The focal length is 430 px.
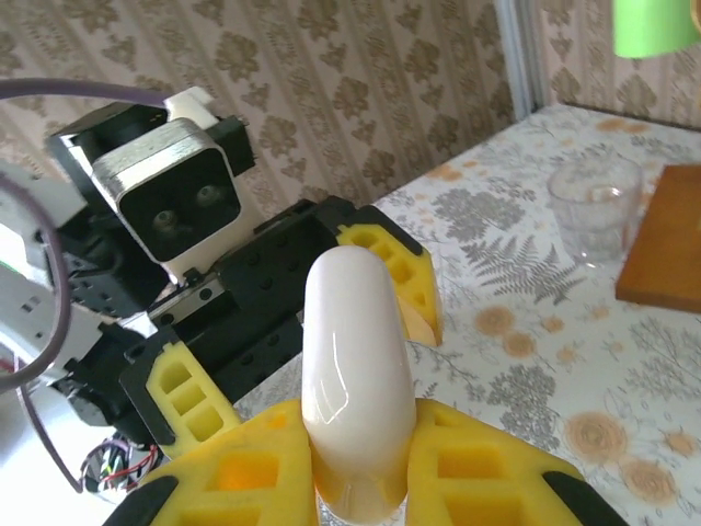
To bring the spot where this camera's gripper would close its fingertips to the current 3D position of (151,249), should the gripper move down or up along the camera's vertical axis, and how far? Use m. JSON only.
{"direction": "up", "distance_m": 0.041}

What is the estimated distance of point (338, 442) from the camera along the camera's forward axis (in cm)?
7.5

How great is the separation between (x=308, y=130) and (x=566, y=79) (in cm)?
45.9

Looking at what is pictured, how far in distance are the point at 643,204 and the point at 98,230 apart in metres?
0.548

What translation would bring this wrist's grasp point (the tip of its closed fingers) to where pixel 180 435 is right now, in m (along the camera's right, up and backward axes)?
(-0.061, -0.024, -0.053)

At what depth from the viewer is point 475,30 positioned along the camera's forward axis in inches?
29.50

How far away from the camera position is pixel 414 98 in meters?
0.769

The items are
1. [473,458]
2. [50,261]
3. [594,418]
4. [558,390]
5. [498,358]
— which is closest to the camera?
[473,458]

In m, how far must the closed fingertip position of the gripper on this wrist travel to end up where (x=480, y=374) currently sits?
0.342

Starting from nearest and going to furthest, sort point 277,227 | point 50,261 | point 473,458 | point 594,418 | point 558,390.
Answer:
point 473,458, point 277,227, point 50,261, point 594,418, point 558,390

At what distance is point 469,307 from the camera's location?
1.562ft

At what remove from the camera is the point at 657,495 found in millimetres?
283

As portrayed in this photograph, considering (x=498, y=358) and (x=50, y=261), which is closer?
(x=50, y=261)

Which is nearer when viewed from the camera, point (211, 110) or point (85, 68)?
point (211, 110)

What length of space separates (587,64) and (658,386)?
55.8 cm

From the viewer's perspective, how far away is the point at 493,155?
71.2 centimetres

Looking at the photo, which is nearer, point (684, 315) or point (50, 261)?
point (50, 261)

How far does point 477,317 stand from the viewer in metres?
0.461

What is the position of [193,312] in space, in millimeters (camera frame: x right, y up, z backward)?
(-74, -23, -197)

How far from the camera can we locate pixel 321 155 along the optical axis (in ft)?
2.495

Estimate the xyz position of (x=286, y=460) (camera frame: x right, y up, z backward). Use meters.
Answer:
(-0.011, -0.032, -0.068)

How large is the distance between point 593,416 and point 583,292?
0.456 ft

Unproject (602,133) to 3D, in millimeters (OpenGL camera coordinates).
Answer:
(374, 194, -636)

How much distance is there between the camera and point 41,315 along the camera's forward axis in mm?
391

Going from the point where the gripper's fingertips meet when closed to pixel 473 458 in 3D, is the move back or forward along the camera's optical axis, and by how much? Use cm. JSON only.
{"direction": "back", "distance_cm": 2.2}

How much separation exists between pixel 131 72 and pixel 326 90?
29.4 cm

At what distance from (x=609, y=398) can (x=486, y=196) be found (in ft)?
1.151
